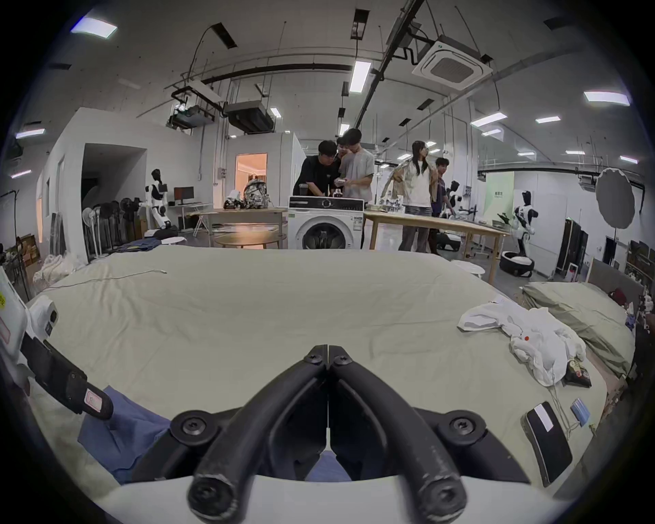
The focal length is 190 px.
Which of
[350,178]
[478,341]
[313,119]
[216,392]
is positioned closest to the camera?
[216,392]

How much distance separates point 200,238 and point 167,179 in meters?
2.24

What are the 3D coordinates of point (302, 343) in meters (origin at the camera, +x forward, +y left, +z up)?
(0.351, 0.048, -0.156)

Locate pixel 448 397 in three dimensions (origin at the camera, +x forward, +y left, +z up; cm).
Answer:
(21.7, -19.0, -21.3)

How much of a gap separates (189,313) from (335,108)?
30.514 ft

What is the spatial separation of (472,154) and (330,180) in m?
6.21

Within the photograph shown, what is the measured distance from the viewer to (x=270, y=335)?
1.193 feet

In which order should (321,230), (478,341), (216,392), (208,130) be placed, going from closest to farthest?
1. (216,392)
2. (478,341)
3. (321,230)
4. (208,130)

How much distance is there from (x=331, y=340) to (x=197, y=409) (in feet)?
0.89

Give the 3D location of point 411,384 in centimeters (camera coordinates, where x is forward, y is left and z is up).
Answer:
(25.4, -13.7, -19.9)

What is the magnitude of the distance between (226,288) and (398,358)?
496 mm

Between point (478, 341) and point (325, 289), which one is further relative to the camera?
point (325, 289)

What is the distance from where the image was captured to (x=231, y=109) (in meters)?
3.73

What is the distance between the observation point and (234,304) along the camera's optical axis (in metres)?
0.46

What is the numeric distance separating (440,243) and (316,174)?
122.79 inches

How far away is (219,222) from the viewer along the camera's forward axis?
1.60m

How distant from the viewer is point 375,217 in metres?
1.47

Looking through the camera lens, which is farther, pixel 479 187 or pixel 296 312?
pixel 479 187

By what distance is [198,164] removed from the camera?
187.97 inches

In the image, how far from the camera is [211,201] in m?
5.17

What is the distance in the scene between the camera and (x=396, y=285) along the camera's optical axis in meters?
0.61

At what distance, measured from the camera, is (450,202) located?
11.495ft

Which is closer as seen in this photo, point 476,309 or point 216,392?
point 216,392
